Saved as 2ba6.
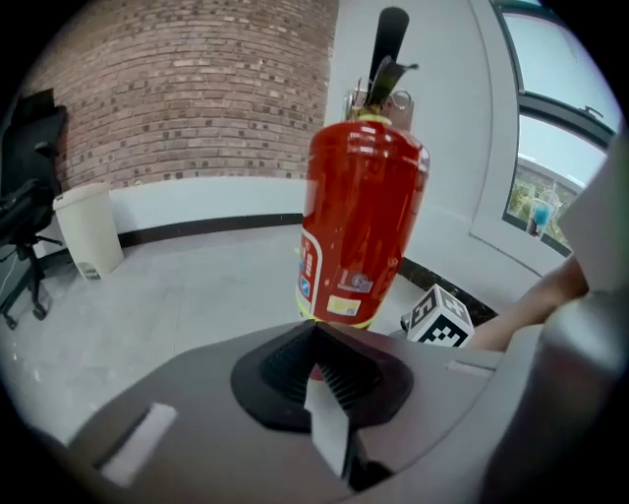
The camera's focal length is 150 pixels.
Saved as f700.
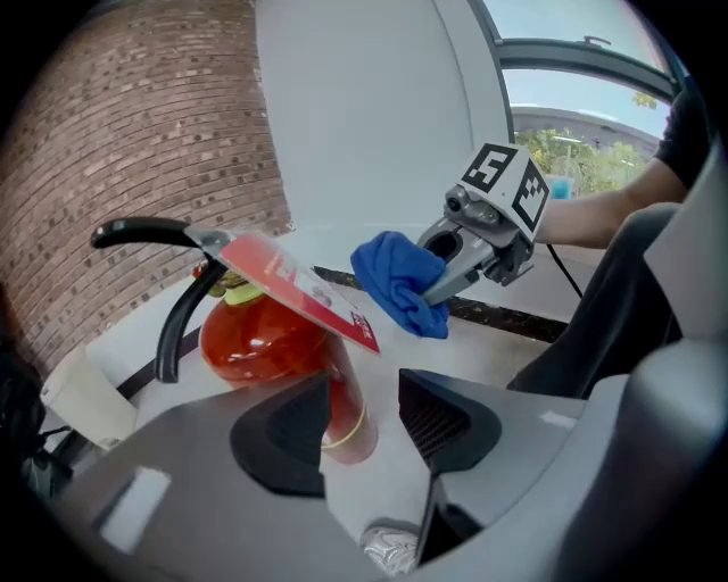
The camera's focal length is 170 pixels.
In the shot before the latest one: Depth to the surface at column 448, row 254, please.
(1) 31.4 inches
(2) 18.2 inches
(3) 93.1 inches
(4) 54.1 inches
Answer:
2
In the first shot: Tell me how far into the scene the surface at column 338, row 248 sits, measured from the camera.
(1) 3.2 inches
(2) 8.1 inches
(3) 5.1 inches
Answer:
3
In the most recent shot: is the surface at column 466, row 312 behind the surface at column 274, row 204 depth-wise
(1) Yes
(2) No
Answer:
2
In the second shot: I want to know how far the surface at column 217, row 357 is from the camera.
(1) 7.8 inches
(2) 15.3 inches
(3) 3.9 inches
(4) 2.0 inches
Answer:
3
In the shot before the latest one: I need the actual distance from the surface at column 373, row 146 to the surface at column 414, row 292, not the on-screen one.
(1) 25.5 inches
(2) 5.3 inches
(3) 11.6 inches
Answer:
1
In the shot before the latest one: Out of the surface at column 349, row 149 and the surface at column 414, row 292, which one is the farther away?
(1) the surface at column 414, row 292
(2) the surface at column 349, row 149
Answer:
1
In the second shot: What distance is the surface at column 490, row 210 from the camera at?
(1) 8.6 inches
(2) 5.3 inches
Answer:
2
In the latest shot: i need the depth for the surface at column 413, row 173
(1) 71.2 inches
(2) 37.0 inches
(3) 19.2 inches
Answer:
3
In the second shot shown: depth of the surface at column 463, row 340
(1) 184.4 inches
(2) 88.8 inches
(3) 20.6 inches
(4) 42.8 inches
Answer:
3
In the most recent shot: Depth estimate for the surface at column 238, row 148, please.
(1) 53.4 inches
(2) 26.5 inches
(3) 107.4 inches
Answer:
2
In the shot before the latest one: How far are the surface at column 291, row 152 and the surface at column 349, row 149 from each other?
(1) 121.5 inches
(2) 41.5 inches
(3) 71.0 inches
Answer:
2
